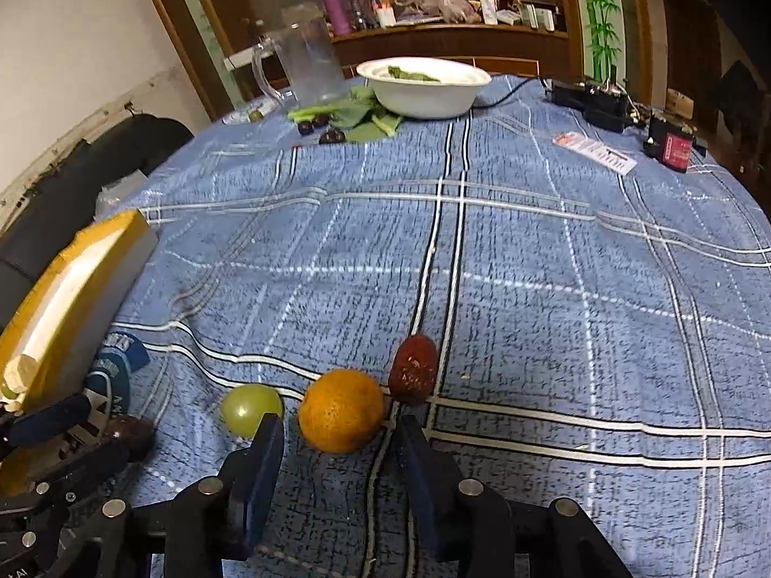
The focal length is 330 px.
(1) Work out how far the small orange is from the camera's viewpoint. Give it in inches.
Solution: Around 4.3 inches.
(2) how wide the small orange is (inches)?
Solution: Around 1.2 inches.
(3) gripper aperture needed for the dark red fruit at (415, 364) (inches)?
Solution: Around 0.7 inches.
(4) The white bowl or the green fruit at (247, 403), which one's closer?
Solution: The green fruit.
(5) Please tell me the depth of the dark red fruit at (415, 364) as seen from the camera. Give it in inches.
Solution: Around 4.9 inches.
